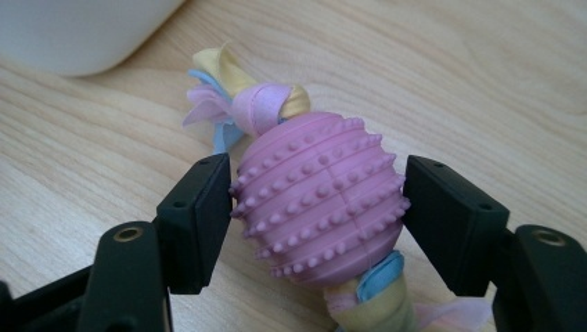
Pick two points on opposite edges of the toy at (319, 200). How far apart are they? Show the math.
Real size ≈ 4.7 cm
Edge pixels: (255, 240), (394, 155)
Size in pixels = √((394 − 255)² + (240 − 155)²) = 163 px
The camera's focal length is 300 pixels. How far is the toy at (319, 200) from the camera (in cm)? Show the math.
Distance from the camera = focal length × real size / size in pixels = 300 × 4.7 / 163 = 8.7 cm
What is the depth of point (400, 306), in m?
0.085
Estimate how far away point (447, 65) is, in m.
0.163
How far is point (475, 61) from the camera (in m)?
0.166
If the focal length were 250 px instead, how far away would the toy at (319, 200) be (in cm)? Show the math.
Distance from the camera = focal length × real size / size in pixels = 250 × 4.7 / 163 = 7.2 cm
